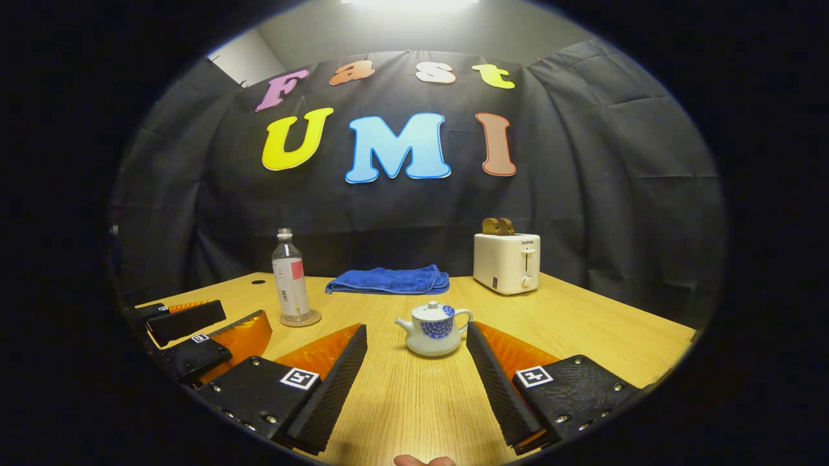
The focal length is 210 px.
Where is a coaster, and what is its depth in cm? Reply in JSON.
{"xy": [315, 318], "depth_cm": 35.1}
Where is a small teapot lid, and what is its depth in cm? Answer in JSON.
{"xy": [436, 311], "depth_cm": 25.9}
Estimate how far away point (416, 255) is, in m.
0.683
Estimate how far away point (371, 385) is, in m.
0.181
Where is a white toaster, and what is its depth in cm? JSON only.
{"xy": [508, 254], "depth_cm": 45.2}
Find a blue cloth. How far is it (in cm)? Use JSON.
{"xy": [424, 280], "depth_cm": 57.0}
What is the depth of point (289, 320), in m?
0.317
